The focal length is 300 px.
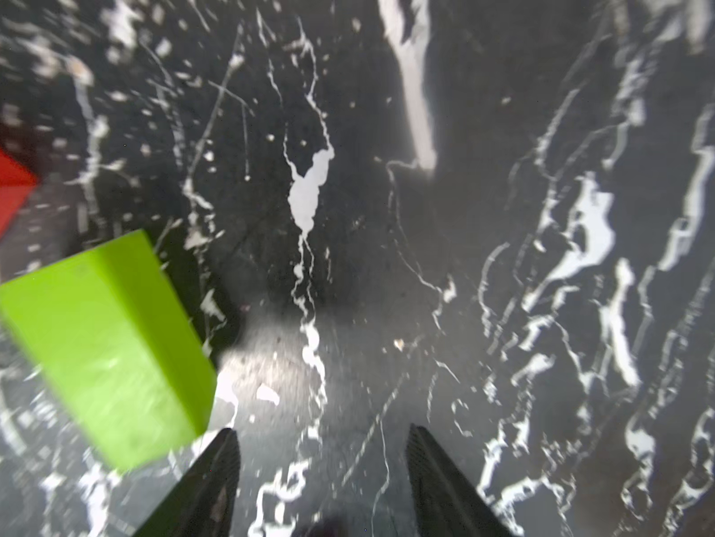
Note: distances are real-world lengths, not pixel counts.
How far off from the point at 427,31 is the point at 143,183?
0.107 meters

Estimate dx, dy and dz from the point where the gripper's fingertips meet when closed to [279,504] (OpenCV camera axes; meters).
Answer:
(-0.017, 0.010, -0.012)

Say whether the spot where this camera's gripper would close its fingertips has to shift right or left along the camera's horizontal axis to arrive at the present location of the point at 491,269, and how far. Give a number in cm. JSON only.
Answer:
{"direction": "right", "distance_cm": 6.3}

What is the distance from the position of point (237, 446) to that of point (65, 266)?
0.064 m

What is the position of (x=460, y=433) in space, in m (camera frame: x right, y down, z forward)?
(0.052, 0.078, 0.159)

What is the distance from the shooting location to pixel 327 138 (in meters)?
0.105

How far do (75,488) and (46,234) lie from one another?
0.329 ft

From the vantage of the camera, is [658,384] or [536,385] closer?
[536,385]

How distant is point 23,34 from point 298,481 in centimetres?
18.2

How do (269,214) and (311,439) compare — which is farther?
(311,439)

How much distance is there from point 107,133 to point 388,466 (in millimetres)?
175

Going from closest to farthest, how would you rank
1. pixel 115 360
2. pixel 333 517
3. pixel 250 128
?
pixel 115 360
pixel 250 128
pixel 333 517

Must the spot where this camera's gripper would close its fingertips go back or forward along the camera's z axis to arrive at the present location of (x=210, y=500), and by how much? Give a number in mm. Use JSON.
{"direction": "back", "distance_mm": 31}

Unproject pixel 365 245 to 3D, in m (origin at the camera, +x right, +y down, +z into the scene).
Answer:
(0.002, -0.008, 0.119)

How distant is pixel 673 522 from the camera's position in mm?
234

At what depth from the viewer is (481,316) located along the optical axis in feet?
0.469

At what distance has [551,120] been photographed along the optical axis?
12.8 centimetres

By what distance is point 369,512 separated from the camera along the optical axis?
0.516ft

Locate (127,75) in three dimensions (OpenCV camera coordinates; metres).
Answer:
(-0.070, -0.055, 0.085)

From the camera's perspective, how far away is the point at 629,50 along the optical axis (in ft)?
0.424

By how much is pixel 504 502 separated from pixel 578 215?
0.153 meters

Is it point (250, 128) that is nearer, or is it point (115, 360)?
point (115, 360)

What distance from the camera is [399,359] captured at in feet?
0.450

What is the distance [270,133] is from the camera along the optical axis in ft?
0.328

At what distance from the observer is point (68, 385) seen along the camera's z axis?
0.072m

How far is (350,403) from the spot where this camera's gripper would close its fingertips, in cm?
4.3

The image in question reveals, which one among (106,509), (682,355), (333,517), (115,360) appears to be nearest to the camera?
(115,360)
